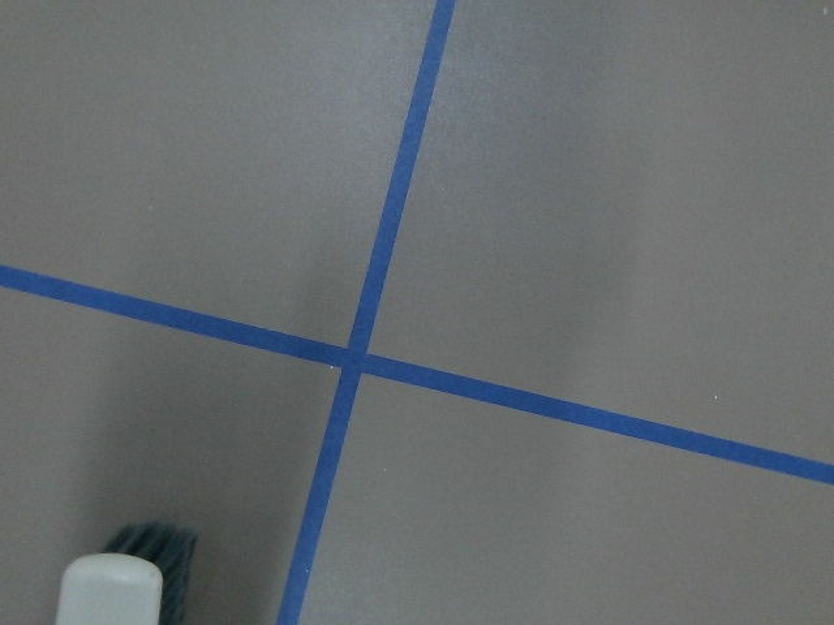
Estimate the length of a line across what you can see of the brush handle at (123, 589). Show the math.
Physical size ≈ 3.6 cm
Edges: (61, 589), (160, 589)
Size in the image = 160 − 61 = 99 px
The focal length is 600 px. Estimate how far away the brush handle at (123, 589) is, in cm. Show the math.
Distance from the camera = focal length × physical size / size in the image = 600 × 3.6 / 99 = 21.8 cm
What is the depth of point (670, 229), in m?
0.33
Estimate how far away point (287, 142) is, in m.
0.31
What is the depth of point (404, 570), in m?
0.29
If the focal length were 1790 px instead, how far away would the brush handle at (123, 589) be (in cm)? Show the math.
Distance from the camera = focal length × physical size / size in the image = 1790 × 3.6 / 99 = 65.1 cm
